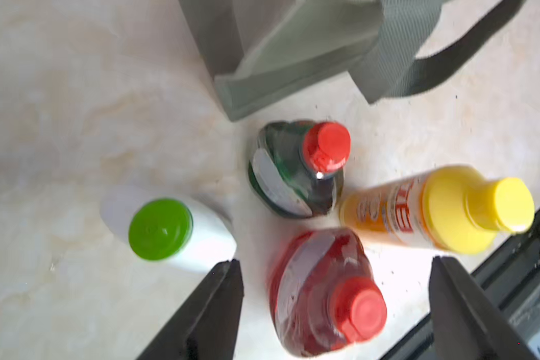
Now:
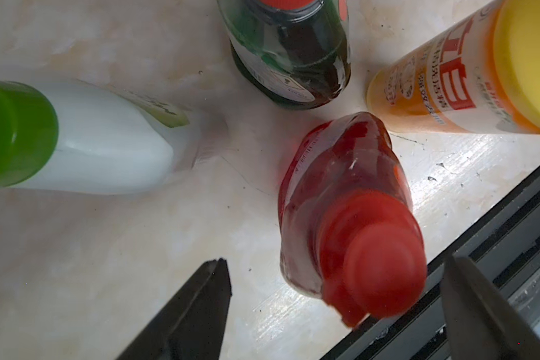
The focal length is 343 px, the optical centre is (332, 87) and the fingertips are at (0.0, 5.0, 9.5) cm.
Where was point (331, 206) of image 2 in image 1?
[337, 285]
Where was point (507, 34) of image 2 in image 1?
[428, 197]
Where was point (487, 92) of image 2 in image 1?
[419, 225]
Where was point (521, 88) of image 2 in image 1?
[434, 226]
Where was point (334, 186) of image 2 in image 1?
[336, 275]
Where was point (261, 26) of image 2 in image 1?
[296, 171]
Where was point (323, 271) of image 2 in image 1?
[335, 319]
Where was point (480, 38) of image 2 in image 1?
[416, 194]
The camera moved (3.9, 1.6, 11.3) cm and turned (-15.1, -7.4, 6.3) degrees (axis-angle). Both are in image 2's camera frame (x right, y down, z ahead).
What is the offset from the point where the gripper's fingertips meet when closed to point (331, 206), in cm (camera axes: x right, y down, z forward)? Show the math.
Same point in image 1: (337, 285)
Lens distortion: small
Corrected for the turn = (337, 285) rotated by (15.1, 7.4, -6.3) degrees = (394, 176)
Disparity in x = 394 − 331 = 63 px
Pixels from centre = 394 − 332 = 62 px
Depth = (focal length × move right − pixels from centre × move ahead) ÷ disparity = (343 × 3.9 − 62 × 11.3) ÷ 63 = (1337.7 − 700.6) ÷ 63 = 637.1 ÷ 63 = 10.1 cm
Right of the camera ≈ 0.0 cm
Down from the camera ≈ 3.3 cm
Offset = (right, down, depth) − fingertips = (0.0, 3.3, 10.1) − (0.0, 5.0, 9.5) = (0.0, -1.7, 0.6) cm
Would the fingertips close on that exact spot? maybe
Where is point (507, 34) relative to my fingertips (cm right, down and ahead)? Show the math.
Same point in image 1: (428, 197)
Lens distortion: small, but non-square pixels can throw off triangulation
Estimated depth ≈ 11.2 cm
Right of the camera = (x − centre x) × depth ÷ focal length = (507 − 332) × 11.2 ÷ 343 = 5.7 cm
Down from the camera = (y − centre y) × depth ÷ focal length = (34 − 87) × 11.2 ÷ 343 = -1.7 cm
Offset = (right, down, depth) − fingertips = (5.7, -1.7, 11.2) − (0.0, 5.0, 9.5) = (5.7, -6.7, 1.7) cm
Would the fingertips close on that exact spot? no
